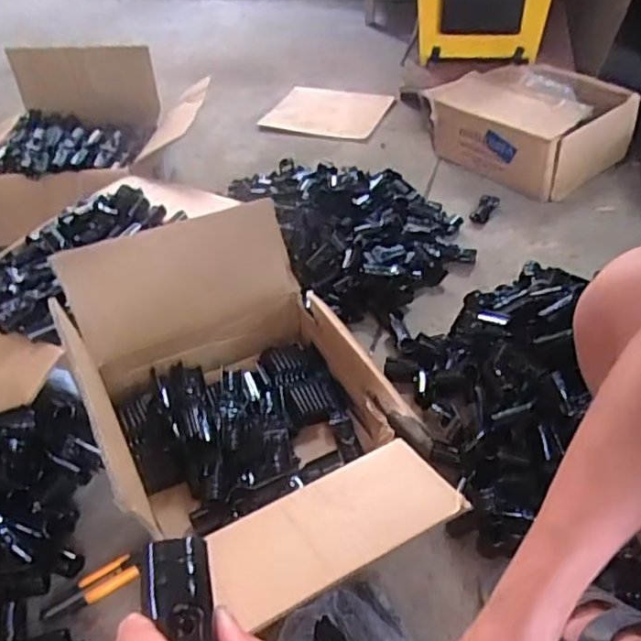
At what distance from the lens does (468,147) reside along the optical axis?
1.407 m

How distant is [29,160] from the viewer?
54.83 inches

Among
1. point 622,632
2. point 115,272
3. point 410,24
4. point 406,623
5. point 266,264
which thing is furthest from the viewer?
point 410,24

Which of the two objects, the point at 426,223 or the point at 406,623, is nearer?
the point at 406,623

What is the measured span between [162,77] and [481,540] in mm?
1937

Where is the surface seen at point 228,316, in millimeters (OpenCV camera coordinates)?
(-128, -1, 891)

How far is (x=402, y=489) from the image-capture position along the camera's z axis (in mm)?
671

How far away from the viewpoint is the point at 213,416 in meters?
0.828

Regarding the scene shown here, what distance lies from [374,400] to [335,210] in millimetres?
518

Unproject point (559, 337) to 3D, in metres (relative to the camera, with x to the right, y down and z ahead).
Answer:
(0.315, 0.025, 0.811)

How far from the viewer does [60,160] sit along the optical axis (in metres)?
1.376

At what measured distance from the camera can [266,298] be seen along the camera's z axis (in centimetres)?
91.4

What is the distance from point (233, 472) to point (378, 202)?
26.64 inches

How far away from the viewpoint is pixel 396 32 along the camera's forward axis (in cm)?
233.6

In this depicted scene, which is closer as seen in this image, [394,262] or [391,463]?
[391,463]

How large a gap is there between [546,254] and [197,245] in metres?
0.682

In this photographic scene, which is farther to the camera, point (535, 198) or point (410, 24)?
point (410, 24)

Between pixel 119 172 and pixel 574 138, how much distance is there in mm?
919

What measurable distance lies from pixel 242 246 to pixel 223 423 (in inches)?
9.72

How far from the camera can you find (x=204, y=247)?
862 millimetres

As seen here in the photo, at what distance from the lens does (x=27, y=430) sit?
0.844 metres

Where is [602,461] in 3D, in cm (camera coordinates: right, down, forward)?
(17.1, 8.6, 36.2)

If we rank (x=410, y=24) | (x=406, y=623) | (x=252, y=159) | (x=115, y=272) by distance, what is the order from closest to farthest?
1. (x=406, y=623)
2. (x=115, y=272)
3. (x=252, y=159)
4. (x=410, y=24)
